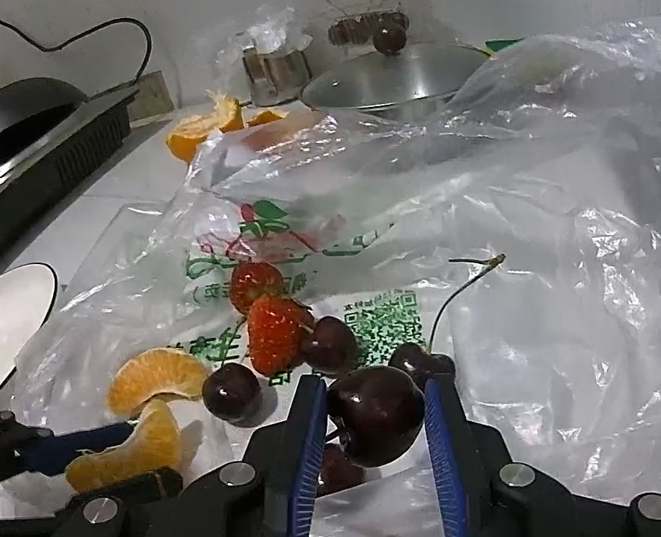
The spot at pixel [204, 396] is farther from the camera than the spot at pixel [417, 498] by 4.7 centimeters.
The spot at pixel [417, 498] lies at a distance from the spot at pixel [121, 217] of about 20.8 centimeters.
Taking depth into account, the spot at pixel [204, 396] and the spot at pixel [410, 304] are 11.7 centimeters apart.
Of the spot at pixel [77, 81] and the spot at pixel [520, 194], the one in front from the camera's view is the spot at pixel [520, 194].
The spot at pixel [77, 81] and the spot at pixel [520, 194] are 88.1 centimeters apart.
